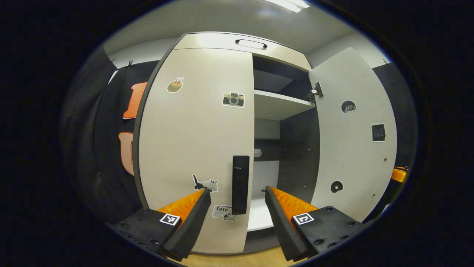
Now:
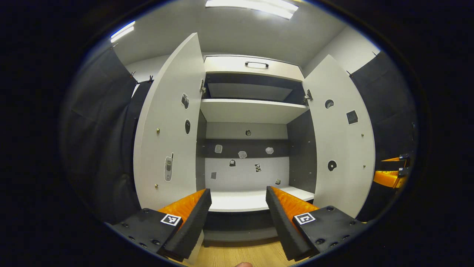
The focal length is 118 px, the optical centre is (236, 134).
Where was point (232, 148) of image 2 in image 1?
hidden
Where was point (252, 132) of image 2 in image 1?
hidden
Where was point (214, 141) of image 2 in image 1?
hidden
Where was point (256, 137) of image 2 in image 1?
hidden
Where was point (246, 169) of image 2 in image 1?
hidden
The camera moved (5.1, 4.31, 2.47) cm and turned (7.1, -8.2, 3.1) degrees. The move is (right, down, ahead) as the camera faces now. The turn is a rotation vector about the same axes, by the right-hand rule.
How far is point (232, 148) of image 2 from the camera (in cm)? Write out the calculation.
Same point in image 1: hidden, so can't triangulate
Depth: about 41.1 cm
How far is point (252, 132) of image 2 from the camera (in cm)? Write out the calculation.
Same point in image 1: hidden, so can't triangulate
Depth: about 42.2 cm
